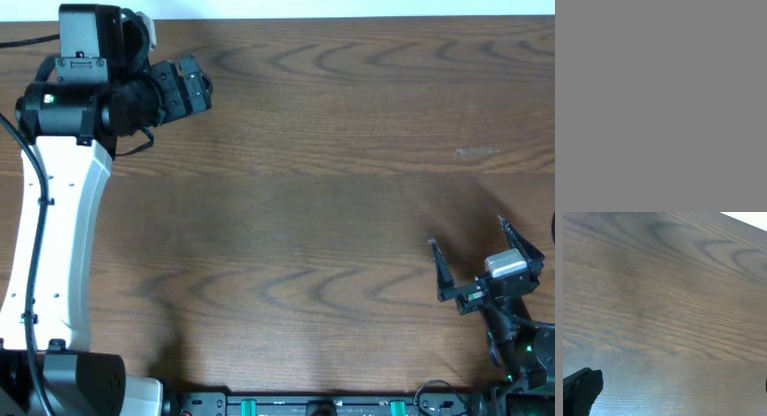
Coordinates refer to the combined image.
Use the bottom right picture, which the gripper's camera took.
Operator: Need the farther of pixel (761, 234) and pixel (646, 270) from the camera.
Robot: Pixel (761, 234)
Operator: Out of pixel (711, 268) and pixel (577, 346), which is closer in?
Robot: Pixel (577, 346)
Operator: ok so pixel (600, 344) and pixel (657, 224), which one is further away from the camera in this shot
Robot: Pixel (657, 224)
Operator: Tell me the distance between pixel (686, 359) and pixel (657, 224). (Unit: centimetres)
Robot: 28.6cm
